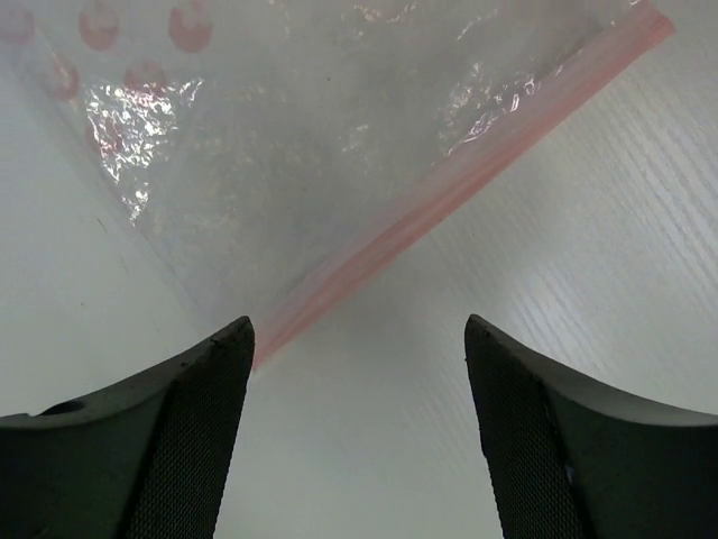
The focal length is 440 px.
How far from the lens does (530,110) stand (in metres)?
0.195

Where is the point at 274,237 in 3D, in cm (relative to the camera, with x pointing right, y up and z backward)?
(-4.7, 1.6, -23.5)

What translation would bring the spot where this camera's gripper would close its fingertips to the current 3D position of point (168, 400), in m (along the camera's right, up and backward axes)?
(-0.035, -0.008, 0.065)

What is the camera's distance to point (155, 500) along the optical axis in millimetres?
80

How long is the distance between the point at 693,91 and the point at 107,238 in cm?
30.5

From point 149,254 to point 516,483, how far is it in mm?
230

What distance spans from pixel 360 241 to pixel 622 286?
0.125 meters

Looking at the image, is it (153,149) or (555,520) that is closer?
(555,520)

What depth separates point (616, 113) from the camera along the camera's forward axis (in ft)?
0.614

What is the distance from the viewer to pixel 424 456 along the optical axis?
239mm

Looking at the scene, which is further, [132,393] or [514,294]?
[514,294]

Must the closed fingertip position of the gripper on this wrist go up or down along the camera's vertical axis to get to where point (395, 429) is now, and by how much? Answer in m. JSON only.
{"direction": "down", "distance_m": 0.071}

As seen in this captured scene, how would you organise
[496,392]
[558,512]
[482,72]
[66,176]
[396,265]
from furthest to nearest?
[66,176]
[396,265]
[482,72]
[496,392]
[558,512]

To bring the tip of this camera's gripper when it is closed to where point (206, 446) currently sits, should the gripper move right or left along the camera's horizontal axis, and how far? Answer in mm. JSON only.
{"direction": "left", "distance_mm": 35}

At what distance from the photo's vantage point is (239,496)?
27.5 cm

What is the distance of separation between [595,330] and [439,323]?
0.241ft

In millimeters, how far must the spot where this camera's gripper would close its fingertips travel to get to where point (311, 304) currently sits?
92

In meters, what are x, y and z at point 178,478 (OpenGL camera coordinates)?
(-0.038, -0.044, -0.089)

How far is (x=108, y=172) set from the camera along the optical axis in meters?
0.251

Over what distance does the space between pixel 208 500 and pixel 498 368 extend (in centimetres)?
8.0

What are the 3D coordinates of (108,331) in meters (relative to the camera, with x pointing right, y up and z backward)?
(-0.160, -0.041, -0.274)

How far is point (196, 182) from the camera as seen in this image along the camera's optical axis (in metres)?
0.239

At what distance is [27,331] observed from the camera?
29.0cm

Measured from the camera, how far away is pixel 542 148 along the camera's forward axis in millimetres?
196

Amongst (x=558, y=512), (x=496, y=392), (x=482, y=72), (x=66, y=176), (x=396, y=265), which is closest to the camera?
(x=558, y=512)

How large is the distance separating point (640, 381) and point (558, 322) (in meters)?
0.047

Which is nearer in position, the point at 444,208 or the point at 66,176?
the point at 444,208
